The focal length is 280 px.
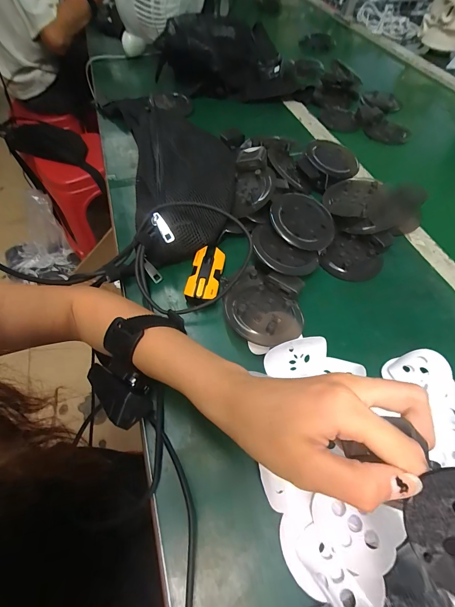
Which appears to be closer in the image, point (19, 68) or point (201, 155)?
point (201, 155)

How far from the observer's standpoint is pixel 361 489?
5.18 inches

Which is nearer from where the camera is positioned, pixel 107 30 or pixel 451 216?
pixel 451 216

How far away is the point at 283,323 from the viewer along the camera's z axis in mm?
309

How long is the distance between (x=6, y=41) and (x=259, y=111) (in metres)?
1.123

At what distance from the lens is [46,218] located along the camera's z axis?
1251 mm

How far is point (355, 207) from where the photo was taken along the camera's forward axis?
15.13 inches

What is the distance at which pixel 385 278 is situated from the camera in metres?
0.366

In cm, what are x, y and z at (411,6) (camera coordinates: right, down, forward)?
(60.1, -96.5, 91.8)

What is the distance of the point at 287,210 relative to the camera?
0.366 meters

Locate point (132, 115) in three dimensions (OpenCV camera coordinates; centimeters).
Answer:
(-18.5, -36.5, 54.9)

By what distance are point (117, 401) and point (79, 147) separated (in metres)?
1.160

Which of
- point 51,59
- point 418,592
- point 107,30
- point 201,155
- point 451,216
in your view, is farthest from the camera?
point 51,59

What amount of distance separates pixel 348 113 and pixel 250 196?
41.9cm

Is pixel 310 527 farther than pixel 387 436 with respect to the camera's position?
Yes

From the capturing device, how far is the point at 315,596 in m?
0.205

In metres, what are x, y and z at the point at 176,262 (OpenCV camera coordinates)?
(-0.066, -0.053, 0.368)

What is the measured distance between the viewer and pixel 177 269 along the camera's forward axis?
369 mm

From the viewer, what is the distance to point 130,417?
244 millimetres

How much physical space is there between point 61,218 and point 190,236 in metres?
1.097

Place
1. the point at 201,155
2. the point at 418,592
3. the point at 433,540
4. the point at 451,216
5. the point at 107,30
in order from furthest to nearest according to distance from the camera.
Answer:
the point at 107,30, the point at 451,216, the point at 201,155, the point at 418,592, the point at 433,540

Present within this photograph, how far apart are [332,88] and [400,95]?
39.4 cm

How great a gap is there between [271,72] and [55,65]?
93.7 cm
